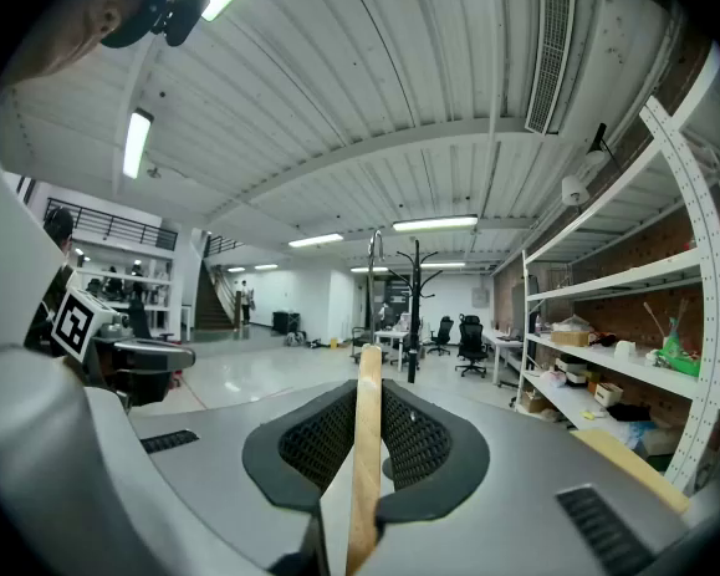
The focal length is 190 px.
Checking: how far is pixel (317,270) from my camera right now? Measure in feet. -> Approximately 18.5 feet.
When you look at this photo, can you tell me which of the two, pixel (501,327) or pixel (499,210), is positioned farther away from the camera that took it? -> Pixel (501,327).
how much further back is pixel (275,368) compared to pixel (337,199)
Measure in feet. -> Approximately 1.8 feet.
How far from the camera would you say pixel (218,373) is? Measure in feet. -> Approximately 8.9 feet.
